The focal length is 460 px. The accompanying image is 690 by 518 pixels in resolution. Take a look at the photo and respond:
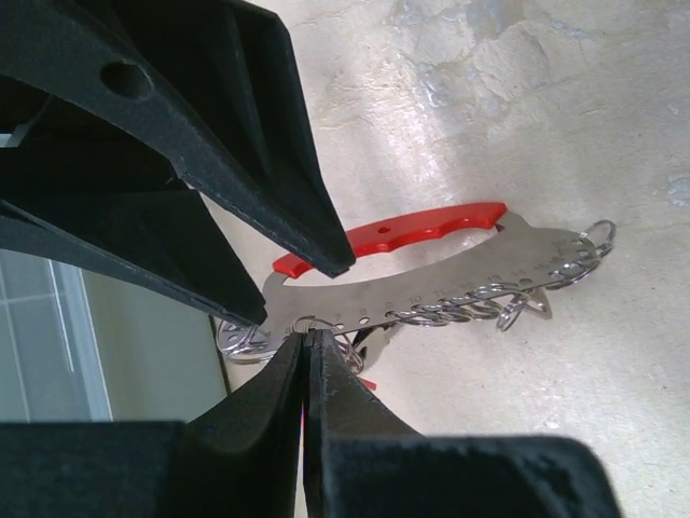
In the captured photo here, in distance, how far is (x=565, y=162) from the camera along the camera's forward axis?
208 millimetres

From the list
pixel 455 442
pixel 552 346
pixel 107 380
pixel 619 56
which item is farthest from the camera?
pixel 107 380

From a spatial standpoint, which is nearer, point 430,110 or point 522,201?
point 522,201

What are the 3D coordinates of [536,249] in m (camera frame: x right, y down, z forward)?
(0.080, -0.004, 0.194)

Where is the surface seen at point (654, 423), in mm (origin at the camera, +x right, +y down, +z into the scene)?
(130, 69, 195)

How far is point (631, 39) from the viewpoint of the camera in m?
0.188

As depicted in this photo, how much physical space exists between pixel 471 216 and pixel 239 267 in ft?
0.383

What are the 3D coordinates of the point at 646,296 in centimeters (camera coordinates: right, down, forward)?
(12.5, 1.5, 19.3)

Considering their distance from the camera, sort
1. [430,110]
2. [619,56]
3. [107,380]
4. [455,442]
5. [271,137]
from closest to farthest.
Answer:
[455,442], [271,137], [619,56], [430,110], [107,380]

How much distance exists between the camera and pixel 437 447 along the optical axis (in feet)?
0.109

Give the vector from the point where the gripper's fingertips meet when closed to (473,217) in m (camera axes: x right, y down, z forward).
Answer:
(0.072, -0.045, 0.073)

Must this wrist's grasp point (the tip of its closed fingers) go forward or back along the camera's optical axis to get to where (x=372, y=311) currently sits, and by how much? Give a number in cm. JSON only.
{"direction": "forward", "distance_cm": 3.5}

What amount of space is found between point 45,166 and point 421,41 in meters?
0.195

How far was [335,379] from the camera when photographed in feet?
0.336

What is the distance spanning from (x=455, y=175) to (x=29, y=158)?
0.186m

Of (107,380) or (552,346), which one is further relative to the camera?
(107,380)

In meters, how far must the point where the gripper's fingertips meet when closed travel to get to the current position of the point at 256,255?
0.209

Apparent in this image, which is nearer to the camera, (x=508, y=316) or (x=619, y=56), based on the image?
(x=619, y=56)

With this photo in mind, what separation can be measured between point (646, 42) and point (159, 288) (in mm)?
206

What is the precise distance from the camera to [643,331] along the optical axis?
0.639ft

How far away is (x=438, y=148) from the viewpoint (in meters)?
0.246

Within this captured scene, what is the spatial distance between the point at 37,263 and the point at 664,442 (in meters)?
0.354

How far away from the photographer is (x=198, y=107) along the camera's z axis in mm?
116

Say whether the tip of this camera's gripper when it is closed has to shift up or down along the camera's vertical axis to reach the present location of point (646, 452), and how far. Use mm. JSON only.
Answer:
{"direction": "down", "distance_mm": 57}

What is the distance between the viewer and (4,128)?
0.398 feet

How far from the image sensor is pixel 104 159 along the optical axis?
0.135m

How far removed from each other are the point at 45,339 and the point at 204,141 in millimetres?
251
